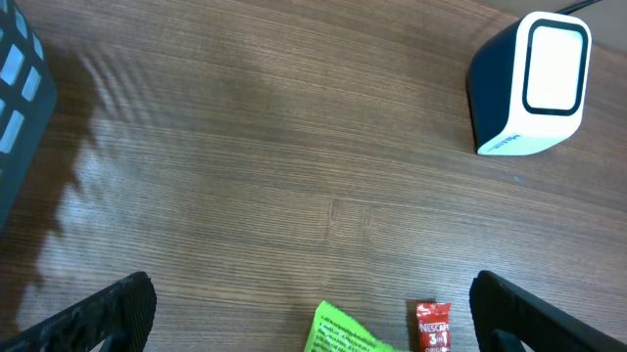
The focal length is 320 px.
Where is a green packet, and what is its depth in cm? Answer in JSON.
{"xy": [338, 333], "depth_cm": 24.6}
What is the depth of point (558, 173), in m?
0.373
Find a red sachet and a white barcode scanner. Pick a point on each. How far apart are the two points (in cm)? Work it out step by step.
Red sachet: at (432, 312), depth ~ 28.9 cm
White barcode scanner: at (527, 73), depth ~ 29.0 cm
Difference in the image plane ~ 23.6 cm
Depth difference = 29.0 - 28.9 = 0.1 cm
Total distance = sqrt(difference in the image plane**2 + depth difference**2) = sqrt(23.6**2 + 0.1**2) = 23.6 cm
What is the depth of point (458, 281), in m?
0.309
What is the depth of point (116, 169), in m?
0.255
